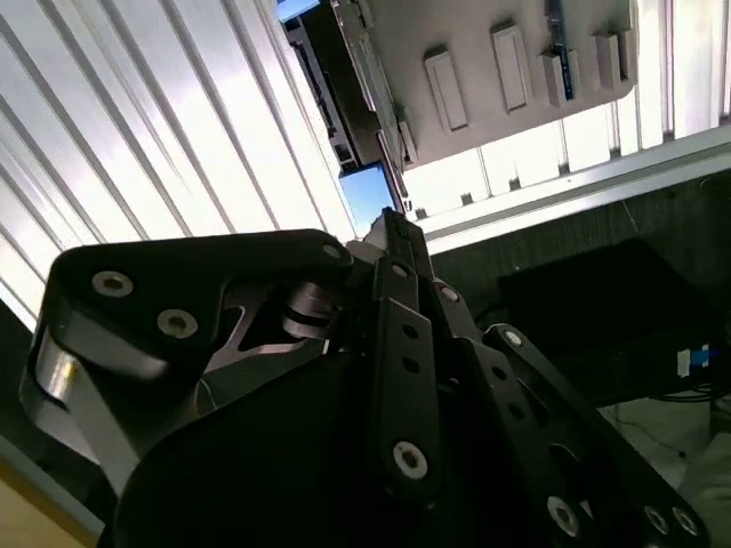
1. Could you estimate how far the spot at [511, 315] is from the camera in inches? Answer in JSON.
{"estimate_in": 50.3}
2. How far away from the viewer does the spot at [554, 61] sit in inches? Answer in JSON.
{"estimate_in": 11.5}
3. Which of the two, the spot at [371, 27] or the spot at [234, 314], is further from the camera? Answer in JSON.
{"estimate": "spot at [371, 27]"}
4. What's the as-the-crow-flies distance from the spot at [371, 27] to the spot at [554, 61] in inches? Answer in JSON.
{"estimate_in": 4.8}
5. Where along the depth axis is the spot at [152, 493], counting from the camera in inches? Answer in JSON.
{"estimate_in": 2.1}
